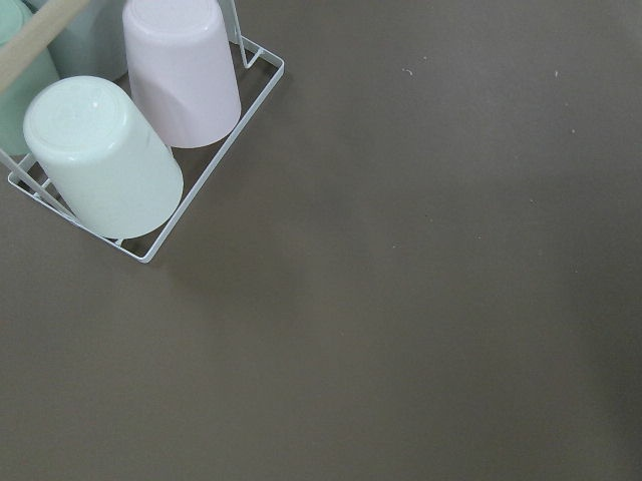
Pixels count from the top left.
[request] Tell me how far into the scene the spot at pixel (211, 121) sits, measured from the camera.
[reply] Approximately 12.2 in.
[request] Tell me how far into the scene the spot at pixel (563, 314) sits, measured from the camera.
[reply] Approximately 16.8 in.
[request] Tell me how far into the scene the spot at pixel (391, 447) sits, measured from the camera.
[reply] Approximately 14.7 in.
